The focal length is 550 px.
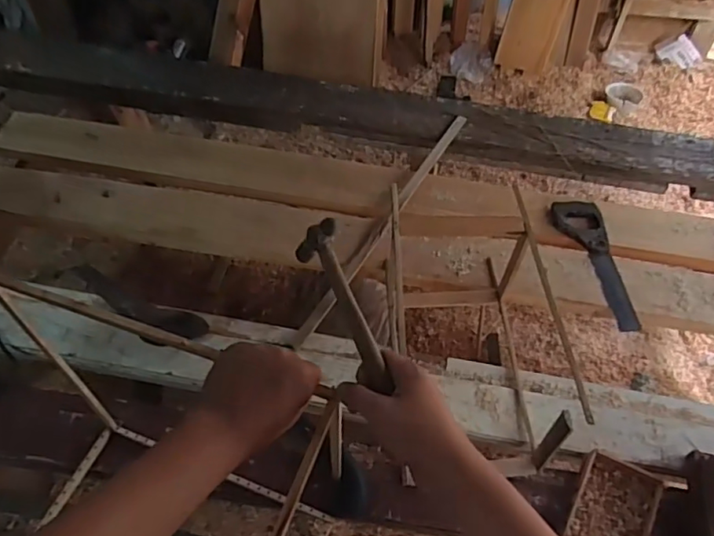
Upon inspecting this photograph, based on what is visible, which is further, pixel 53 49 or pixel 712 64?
pixel 712 64

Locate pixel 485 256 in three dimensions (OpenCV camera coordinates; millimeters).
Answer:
(263, -23, 1114)

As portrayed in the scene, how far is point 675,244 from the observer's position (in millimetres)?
1174

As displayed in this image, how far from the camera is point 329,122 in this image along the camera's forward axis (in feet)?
4.431

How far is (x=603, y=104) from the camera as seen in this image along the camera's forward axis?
6.825ft

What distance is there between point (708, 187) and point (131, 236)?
128.6 cm

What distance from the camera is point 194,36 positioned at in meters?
2.324

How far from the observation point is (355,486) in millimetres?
858

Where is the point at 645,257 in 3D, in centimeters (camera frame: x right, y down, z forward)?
(64.4, -2.3, 120.5)

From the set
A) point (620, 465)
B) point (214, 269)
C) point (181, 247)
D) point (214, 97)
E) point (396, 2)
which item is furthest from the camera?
point (396, 2)

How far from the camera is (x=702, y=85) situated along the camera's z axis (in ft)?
7.366

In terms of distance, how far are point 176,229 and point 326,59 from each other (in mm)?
1156

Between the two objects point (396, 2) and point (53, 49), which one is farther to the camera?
point (396, 2)

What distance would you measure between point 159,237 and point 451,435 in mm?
946

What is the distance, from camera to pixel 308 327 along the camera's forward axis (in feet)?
3.370

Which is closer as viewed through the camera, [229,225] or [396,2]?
[229,225]

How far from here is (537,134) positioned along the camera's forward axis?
1272 millimetres

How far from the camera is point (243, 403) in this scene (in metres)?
0.477

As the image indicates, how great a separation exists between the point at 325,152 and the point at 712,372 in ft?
4.848

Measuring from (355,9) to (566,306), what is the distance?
4.664ft

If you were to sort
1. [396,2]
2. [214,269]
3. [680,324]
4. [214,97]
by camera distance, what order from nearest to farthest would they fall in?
[680,324], [214,97], [214,269], [396,2]

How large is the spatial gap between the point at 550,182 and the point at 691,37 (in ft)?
2.983

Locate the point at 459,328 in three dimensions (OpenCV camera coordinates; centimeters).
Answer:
(28.1, 16.5, 148.9)
